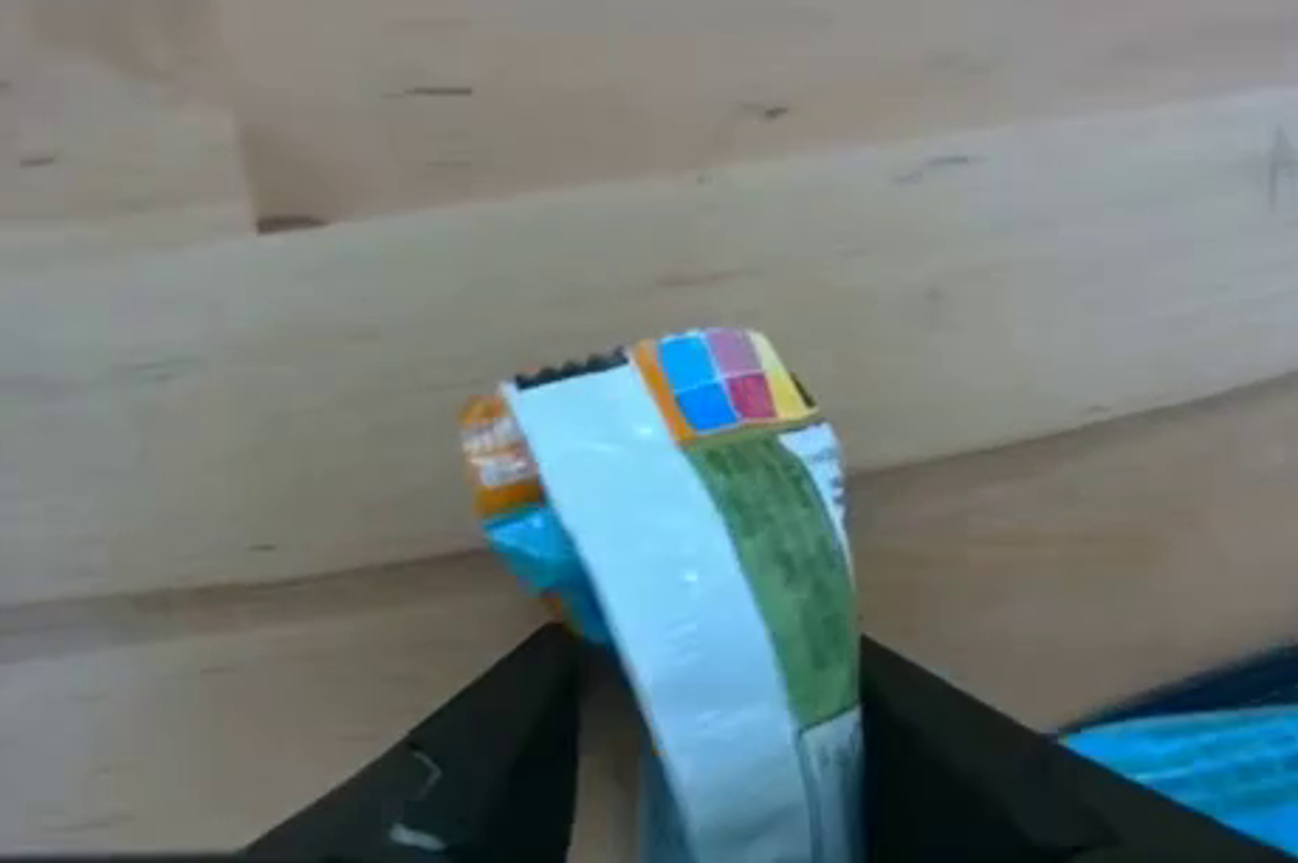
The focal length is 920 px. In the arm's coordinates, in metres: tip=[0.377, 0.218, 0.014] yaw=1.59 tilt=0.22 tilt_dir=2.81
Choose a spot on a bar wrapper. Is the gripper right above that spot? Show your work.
Bar wrapper: pixel (709, 599)
Spot straight below the gripper: (699, 664)
Error right in the picture ~ -0.004 m
Error up in the picture ~ 0.014 m
Picture right, in the arm's axes = (cos(yaw), sin(yaw)) = (cos(1.59), sin(1.59)) = (-0.019, 1.000)
Picture up, in the arm's axes = (-sin(yaw), cos(yaw)) = (-1.000, -0.019)
Move = error right * picture right + error up * picture up = -0.004 * (-0.019, 1.000) + 0.014 * (-1.000, -0.019) = (-0.014, -0.004) m
New position = tip + move = (0.377, 0.218) + (-0.014, -0.004) = (0.363, 0.214) m
Length of the move = sqrt((-0.014)**2 + (-0.004)**2) = 0.015 m
Lined up (within 0.02 m)? 0.015 < 0.02, so yes
